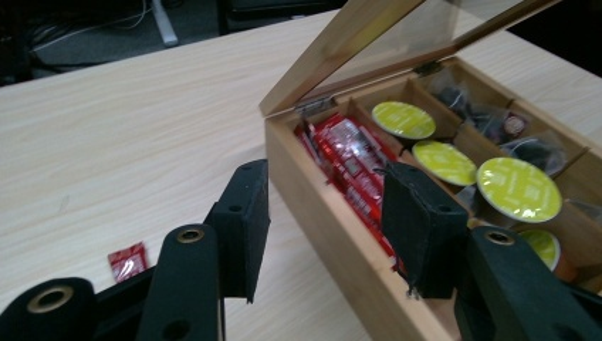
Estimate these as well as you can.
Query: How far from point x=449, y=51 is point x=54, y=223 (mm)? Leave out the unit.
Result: 404
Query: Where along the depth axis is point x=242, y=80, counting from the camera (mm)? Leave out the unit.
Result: 408
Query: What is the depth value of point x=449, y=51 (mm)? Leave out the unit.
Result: 312
